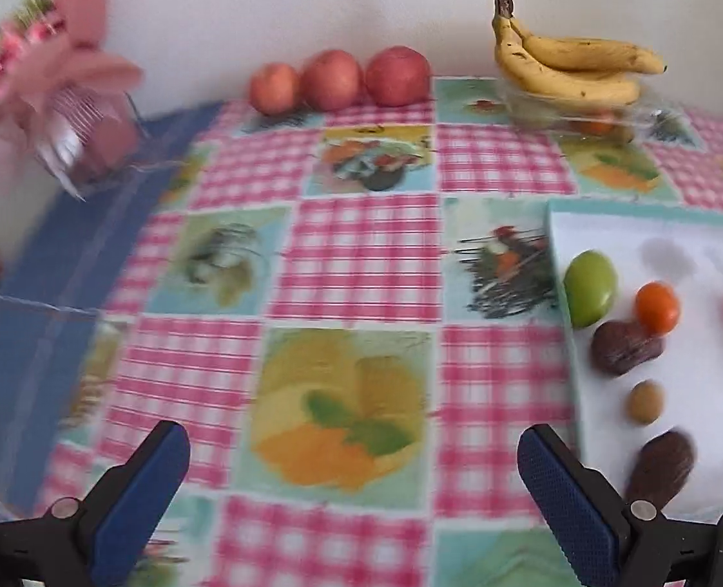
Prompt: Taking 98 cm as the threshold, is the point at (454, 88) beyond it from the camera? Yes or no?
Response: no

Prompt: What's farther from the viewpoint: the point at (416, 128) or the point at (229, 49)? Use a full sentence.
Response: In this photo, of the point at (416, 128) and the point at (229, 49), the more distant one is the point at (229, 49).

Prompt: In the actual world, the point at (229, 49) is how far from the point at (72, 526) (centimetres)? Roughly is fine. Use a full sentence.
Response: In the real scene, the point at (229, 49) and the point at (72, 526) are separated by 59 cm, point to point.

